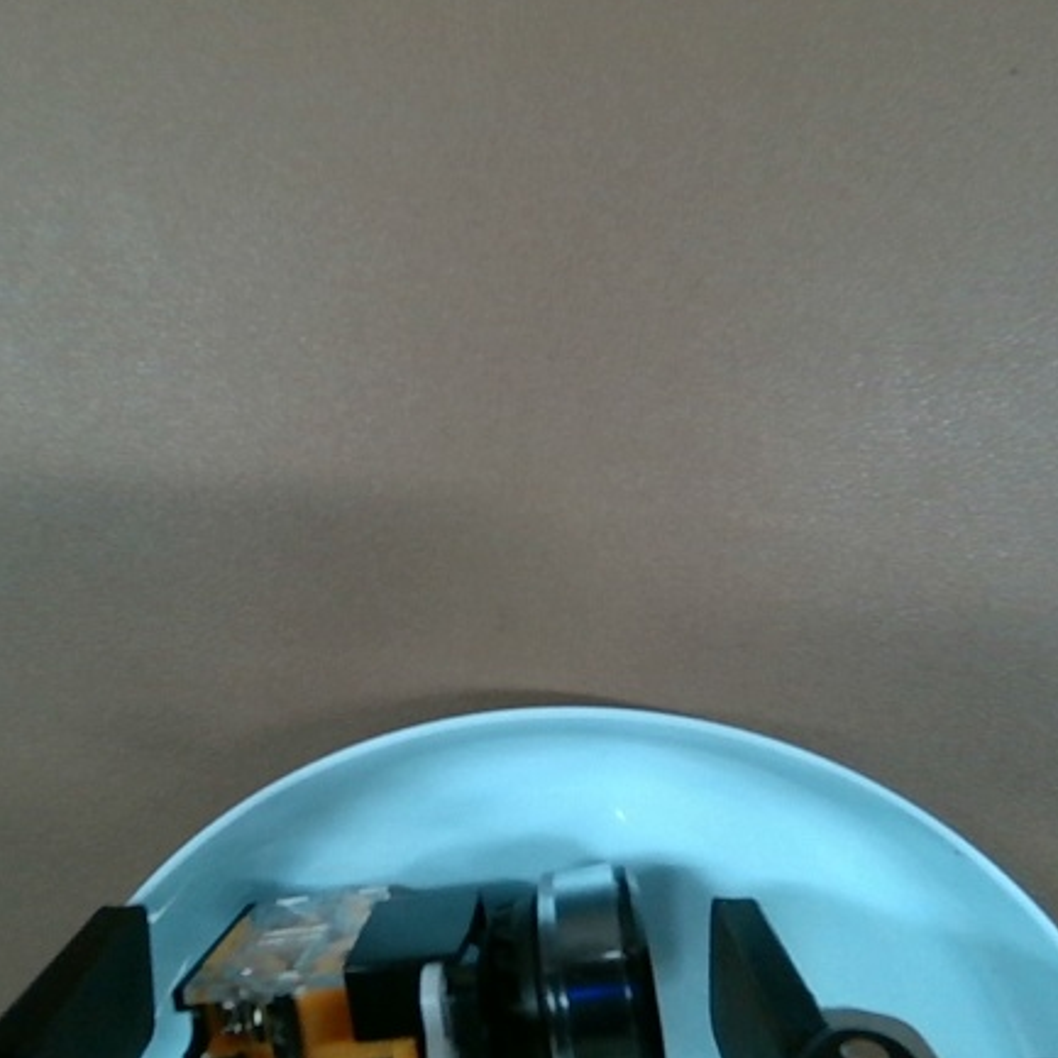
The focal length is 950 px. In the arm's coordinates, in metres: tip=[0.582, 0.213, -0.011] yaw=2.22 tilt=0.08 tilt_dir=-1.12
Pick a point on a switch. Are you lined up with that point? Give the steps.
Switch: pixel (416, 1017)
Spot straight below the gripper: (437, 920)
Gap right in the image ≈ 0.004 m
Gap up in the image ≈ 0.005 m (as if seen from straight overhead; perspective puts the point's pixel below the landing spot)
Image right, in the arm's axes = (cos(yaw), sin(yaw)) = (cos(2.22), sin(2.22)) = (-0.605, 0.797)
Image up, in the arm's axes = (-sin(yaw), cos(yaw)) = (-0.797, -0.605)
Move = gap right * image right + gap up * image up = 0.004 * (-0.605, 0.797) + 0.005 * (-0.797, -0.605) = (-0.006, 0.000) m
Goal = tip + move = (0.582, 0.213) + (-0.006, 0.000) = (0.576, 0.213) m
Length of the move = sqrt((-0.006)^2 + 0.000^2) = 0.006 m
Lined up (within 0.02 m)? 0.006 < 0.02, so yes
